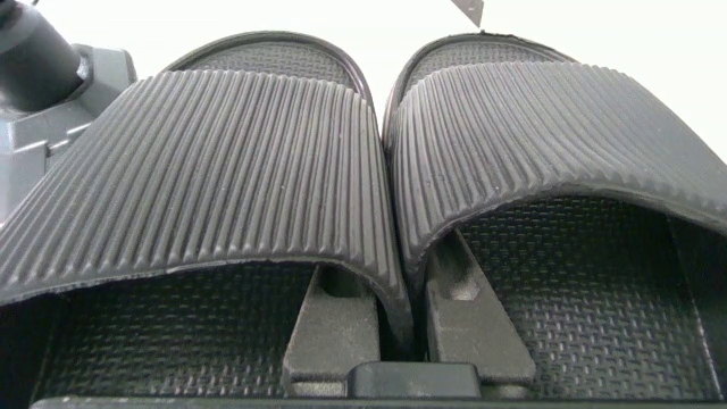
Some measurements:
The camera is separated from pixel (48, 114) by 33cm.
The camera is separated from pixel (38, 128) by 32cm.
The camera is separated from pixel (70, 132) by 32cm.
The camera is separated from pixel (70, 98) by 33cm.
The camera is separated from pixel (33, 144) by 32cm.
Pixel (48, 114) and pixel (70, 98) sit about 2cm from each other.
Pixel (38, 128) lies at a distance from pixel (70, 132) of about 3cm.
